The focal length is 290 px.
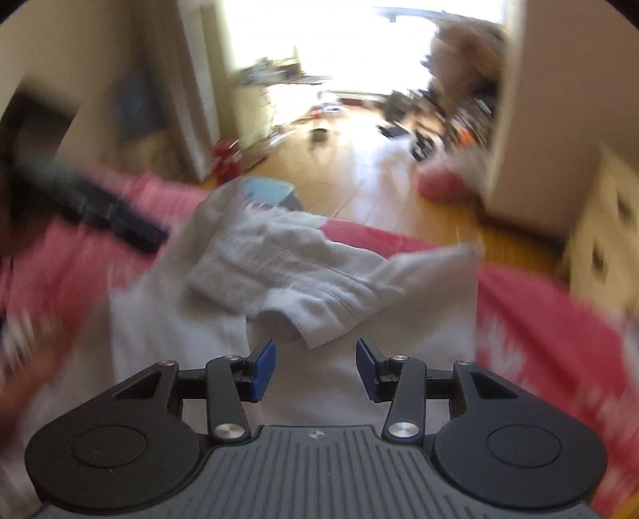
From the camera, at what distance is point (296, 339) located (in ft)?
0.789

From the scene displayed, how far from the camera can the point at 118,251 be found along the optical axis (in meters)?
0.369

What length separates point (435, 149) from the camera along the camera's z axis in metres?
1.580

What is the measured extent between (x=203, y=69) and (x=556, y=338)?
5.668 ft

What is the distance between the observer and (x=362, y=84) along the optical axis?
250.0 cm

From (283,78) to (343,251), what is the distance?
1721 millimetres

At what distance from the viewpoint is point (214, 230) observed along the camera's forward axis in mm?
333

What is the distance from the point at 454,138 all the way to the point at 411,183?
40.9cm

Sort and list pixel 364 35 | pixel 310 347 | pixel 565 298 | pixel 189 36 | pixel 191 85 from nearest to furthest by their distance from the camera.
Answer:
pixel 310 347 < pixel 565 298 < pixel 189 36 < pixel 191 85 < pixel 364 35

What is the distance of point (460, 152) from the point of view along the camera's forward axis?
1291 mm

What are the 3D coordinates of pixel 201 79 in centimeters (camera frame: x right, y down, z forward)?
(-61.6, -101.8, 124.2)

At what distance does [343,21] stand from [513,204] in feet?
7.790

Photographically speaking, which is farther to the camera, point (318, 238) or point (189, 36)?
point (189, 36)

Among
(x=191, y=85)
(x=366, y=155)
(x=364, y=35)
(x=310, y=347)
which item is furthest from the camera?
(x=364, y=35)

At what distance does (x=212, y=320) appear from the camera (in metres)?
0.266

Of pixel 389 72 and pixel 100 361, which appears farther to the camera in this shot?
pixel 389 72

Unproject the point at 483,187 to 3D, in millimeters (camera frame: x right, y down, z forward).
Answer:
(758, -390, 1178)

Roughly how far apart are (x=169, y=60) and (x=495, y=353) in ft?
5.617

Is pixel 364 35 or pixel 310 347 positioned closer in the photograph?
pixel 310 347

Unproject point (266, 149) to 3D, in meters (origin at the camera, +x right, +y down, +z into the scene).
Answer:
(-0.344, -0.815, 1.840)

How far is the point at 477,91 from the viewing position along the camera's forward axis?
1056 mm

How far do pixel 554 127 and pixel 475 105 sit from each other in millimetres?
506

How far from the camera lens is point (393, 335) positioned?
0.779 ft
